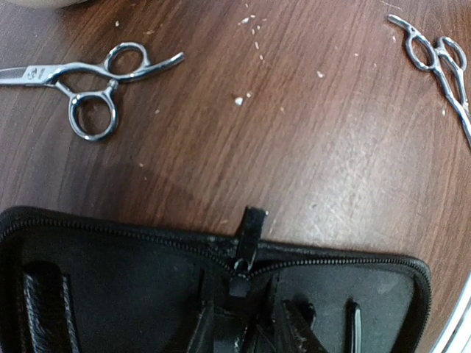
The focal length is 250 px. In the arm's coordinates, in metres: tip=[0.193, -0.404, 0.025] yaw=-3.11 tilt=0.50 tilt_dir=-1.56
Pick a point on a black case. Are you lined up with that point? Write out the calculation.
Black case: at (90, 286)
Where the gripper would land: (244, 306)
Gap right in the image ≈ -0.063 m
Gap up in the image ≈ 0.011 m
Image right, in the arm's axes = (cos(yaw), sin(yaw)) = (cos(-3.11), sin(-3.11)) = (-1.000, -0.032)
Image up, in the arm's axes = (-sin(yaw), cos(yaw)) = (0.032, -1.000)
Move = gap right * image right + gap up * image up = -0.063 * (-1.000, -0.032) + 0.011 * (0.032, -1.000) = (0.063, -0.009) m
Target = tip + move = (0.193, -0.404) + (0.063, -0.009) = (0.256, -0.413) m
Distance to move = sqrt(0.063^2 + (-0.009)^2) = 0.064 m
Lined up (within 0.02 m)? 0.064 >= 0.02, so no
